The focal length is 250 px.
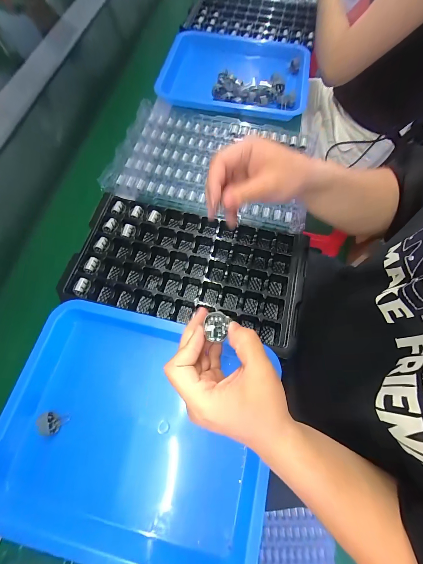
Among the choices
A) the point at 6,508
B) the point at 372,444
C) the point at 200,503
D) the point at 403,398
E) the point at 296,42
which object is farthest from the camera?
the point at 296,42

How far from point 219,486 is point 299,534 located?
0.451ft

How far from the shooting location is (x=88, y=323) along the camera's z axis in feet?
1.29

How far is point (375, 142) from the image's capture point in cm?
67.0

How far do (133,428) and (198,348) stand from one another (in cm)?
32.5

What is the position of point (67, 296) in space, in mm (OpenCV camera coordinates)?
(-211, 21, 369)

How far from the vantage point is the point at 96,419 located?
0.41 metres

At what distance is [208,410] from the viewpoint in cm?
20.7

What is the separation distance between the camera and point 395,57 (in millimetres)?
477

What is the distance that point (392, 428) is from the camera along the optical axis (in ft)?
0.74

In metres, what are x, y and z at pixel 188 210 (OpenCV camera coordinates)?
(-0.041, -0.126, 0.434)

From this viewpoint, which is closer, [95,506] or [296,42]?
[95,506]

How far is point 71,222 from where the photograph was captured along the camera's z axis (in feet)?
7.10

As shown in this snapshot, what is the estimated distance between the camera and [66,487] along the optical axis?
35.2 centimetres

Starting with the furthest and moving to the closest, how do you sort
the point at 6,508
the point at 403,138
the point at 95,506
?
the point at 403,138 > the point at 95,506 > the point at 6,508

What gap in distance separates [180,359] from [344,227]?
12.27 inches

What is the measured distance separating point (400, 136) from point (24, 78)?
1.77m

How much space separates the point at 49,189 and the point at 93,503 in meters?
2.10

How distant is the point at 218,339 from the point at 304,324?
0.683 feet

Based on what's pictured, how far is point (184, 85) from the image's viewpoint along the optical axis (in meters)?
0.69

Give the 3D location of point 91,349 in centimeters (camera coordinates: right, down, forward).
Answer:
(-19.5, 11.0, 41.0)

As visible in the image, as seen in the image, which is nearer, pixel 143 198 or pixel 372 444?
pixel 372 444

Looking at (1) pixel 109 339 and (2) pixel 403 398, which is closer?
(2) pixel 403 398
